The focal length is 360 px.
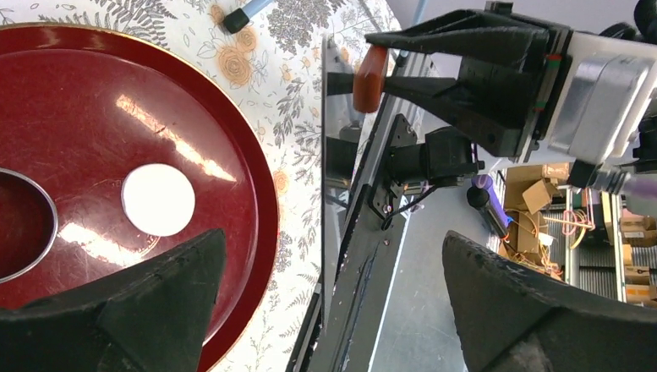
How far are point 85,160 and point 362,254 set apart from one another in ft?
1.21

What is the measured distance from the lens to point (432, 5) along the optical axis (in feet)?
2.30

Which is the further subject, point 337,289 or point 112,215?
point 337,289

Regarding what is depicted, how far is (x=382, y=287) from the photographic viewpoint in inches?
22.37

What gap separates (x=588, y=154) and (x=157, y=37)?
35.9cm

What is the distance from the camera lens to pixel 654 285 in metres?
3.00

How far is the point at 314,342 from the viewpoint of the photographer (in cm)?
45.3

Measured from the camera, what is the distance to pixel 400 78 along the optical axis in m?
0.28

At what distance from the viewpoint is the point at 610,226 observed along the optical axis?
127.63 inches

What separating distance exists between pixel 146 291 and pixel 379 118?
1.863 ft

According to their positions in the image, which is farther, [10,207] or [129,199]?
[129,199]

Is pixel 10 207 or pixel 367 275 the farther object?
pixel 367 275

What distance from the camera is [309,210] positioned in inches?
18.69

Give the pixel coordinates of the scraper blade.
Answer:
(325, 153)

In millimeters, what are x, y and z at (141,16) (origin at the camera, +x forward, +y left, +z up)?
(339, 172, 157)

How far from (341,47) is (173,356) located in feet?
1.74

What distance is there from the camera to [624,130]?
0.503ft

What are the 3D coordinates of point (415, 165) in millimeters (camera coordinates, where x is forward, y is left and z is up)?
(576, -139, 33)
